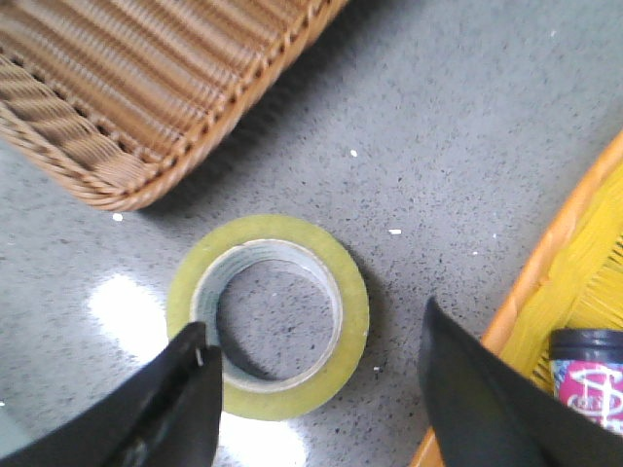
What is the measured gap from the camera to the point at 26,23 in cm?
34.7

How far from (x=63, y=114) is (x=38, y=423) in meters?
0.19

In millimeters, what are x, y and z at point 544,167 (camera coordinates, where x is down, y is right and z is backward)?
(-37, 160, -328)

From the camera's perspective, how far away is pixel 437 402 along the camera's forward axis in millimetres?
102

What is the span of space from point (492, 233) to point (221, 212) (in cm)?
18.0

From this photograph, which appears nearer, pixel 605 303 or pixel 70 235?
pixel 605 303

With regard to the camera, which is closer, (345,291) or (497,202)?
(345,291)

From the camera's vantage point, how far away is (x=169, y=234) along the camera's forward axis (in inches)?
12.59

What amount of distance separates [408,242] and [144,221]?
0.18 m

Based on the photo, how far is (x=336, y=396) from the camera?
29.2 centimetres

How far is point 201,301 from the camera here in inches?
10.51

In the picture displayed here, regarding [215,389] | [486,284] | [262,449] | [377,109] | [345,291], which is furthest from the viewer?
[377,109]

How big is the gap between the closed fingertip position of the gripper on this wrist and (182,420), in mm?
39

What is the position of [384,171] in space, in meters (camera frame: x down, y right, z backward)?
(-0.035, 0.052, -0.330)

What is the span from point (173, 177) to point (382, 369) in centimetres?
16.8

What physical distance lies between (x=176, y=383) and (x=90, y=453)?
0.075ft

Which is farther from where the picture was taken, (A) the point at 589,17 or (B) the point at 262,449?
(A) the point at 589,17

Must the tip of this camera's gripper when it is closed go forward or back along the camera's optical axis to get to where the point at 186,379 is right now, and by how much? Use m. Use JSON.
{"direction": "back", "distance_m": 0.026}

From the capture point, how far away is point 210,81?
33.4 centimetres

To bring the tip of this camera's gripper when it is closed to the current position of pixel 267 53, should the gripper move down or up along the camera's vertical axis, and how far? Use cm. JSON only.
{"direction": "up", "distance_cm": 12.9}

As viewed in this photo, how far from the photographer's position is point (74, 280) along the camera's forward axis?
0.31 metres

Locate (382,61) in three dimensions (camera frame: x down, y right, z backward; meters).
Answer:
(-0.117, 0.054, -0.352)

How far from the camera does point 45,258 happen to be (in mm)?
317

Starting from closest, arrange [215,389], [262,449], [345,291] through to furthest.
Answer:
1. [215,389]
2. [345,291]
3. [262,449]

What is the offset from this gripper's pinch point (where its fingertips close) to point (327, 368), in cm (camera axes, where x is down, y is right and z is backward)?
(4.4, 0.7, -13.4)

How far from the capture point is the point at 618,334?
24.2 cm

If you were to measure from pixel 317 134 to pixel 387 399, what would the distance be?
180 mm
